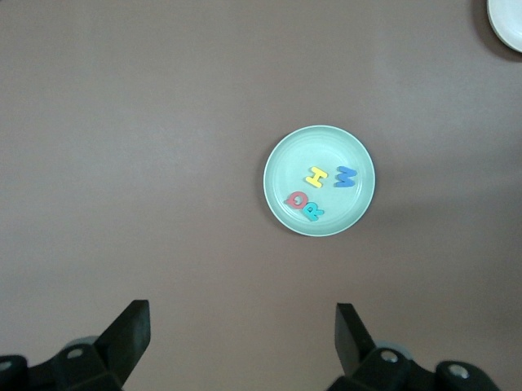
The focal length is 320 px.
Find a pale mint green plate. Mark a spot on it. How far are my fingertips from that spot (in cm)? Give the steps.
Where the fingertips would meet: at (243, 318), depth ≈ 16.4 cm
Pale mint green plate: at (325, 147), depth ≈ 57.8 cm
Forward = object depth − fingertip depth = 57.8 − 16.4 = 41.4 cm
Right of the fingertips ≈ 12.3 cm
Down from the fingertips ≈ -15.7 cm
Total distance = √(forward² + right² + down²) = √(41.4² + 12.3² + (-15.7)²) = 46.0 cm
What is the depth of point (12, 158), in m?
0.585
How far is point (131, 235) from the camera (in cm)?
60.4
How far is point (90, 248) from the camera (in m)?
0.607
